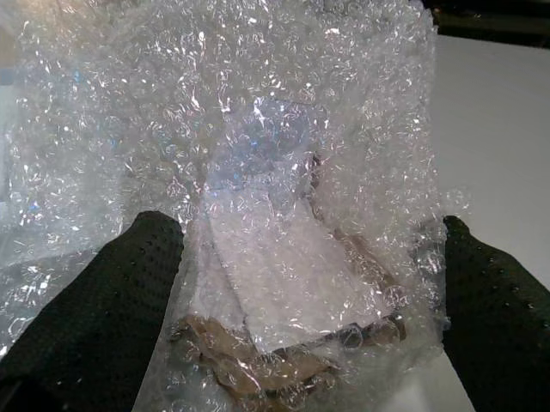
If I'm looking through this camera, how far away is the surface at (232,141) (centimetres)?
11.2 cm
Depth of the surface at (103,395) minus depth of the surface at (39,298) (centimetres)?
-3.9 cm
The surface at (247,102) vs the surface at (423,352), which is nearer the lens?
the surface at (423,352)
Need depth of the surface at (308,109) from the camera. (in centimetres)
11.4 cm
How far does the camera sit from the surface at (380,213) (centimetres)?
10.0 cm
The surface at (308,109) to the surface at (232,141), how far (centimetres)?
2.7 cm
